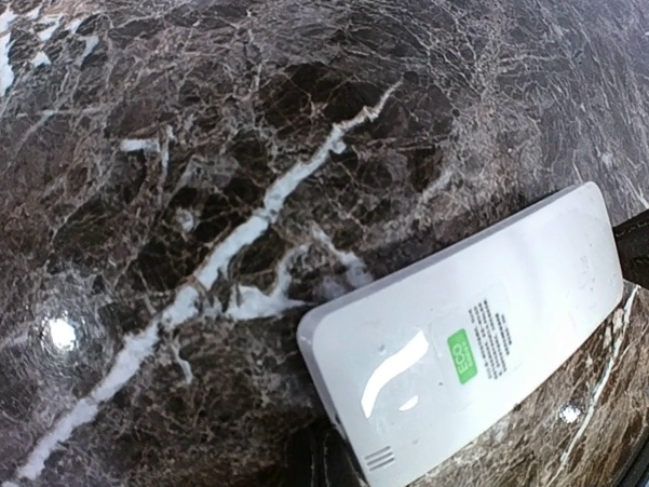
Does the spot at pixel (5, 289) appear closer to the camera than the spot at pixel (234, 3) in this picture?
yes
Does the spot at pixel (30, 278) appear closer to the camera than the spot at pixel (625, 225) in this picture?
yes
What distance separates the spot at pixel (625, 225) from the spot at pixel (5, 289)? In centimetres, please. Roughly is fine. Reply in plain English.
Straight-line distance, the spot at pixel (625, 225) to the spot at pixel (5, 289): 23 cm.
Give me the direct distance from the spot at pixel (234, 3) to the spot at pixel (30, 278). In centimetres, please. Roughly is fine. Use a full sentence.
From the spot at pixel (234, 3) to the spot at pixel (30, 278) it is 11 cm.
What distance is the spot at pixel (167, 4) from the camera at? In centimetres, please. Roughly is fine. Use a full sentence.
The camera's distance to the spot at pixel (167, 4) comes out to 10 cm.
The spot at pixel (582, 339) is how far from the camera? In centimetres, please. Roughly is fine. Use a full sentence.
The spot at pixel (582, 339) is at a depth of 11 cm.
